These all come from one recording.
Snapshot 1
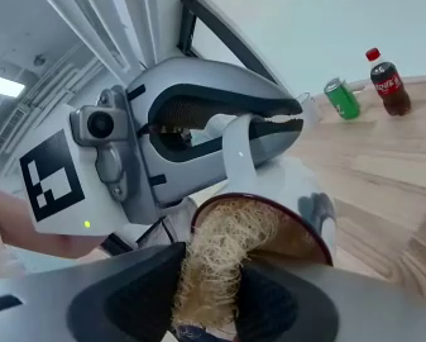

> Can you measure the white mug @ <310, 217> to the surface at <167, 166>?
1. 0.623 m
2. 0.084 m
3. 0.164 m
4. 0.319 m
2
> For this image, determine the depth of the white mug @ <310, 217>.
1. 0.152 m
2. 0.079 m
2
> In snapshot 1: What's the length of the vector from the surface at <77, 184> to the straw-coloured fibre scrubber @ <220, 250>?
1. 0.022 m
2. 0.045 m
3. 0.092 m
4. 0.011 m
3
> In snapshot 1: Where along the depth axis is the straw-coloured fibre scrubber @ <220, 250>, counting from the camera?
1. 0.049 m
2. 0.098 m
2
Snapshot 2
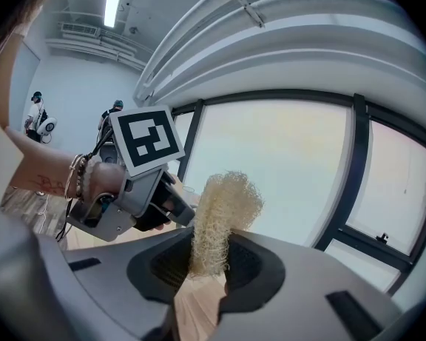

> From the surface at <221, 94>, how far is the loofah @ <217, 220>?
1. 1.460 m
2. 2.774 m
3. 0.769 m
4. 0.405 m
1
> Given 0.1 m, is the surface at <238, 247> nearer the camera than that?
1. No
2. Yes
2
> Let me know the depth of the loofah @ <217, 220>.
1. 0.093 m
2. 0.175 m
1
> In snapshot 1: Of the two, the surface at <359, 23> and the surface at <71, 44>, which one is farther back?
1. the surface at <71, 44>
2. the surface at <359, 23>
1
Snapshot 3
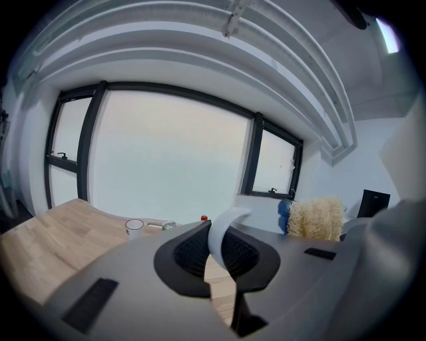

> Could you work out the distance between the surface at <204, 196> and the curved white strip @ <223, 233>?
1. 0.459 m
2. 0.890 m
2
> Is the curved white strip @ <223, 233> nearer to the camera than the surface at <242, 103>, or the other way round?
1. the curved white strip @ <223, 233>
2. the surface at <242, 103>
1
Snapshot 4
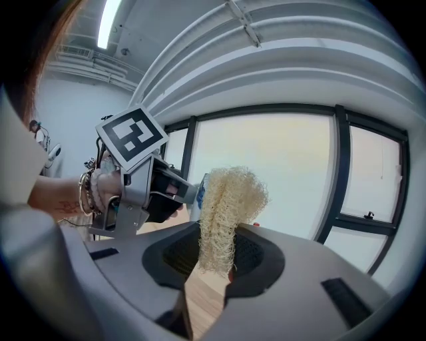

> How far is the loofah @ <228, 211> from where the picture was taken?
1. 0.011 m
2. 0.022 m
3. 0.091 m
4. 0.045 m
3
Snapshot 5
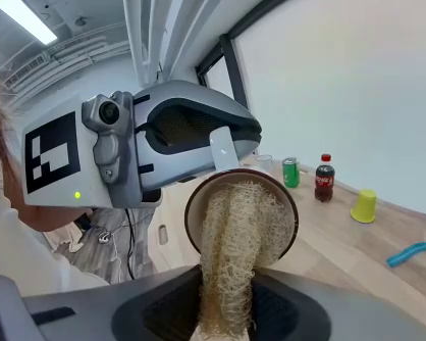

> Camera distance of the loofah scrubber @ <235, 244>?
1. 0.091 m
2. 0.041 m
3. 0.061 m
1
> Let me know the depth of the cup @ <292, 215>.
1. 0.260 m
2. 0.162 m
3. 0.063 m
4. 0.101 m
4
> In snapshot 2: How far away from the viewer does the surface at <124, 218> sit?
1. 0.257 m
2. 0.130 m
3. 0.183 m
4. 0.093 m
4
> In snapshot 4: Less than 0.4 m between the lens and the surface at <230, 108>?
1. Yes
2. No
2
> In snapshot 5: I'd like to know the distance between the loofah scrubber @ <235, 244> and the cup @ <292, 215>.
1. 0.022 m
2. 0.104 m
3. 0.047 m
3
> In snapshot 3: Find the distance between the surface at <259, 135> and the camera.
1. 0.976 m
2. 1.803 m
1
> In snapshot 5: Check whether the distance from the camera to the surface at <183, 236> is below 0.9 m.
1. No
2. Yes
2
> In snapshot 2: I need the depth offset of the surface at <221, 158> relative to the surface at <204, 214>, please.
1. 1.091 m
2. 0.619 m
1
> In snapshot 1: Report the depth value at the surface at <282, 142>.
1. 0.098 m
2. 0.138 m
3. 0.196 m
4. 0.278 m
1
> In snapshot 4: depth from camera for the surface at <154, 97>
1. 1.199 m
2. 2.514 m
1
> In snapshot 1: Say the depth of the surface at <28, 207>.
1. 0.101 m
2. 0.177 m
1
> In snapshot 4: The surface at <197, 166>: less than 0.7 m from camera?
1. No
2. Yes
1
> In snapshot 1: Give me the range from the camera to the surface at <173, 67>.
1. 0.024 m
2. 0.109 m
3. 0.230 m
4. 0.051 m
2
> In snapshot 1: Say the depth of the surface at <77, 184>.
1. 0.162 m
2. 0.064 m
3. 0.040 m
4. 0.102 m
4
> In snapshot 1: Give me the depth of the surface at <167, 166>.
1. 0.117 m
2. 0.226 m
1
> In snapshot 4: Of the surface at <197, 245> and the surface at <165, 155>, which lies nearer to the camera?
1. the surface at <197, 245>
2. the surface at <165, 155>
1
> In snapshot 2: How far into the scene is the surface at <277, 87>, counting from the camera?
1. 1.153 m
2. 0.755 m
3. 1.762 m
2
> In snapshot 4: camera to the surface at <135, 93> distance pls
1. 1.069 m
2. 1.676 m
1
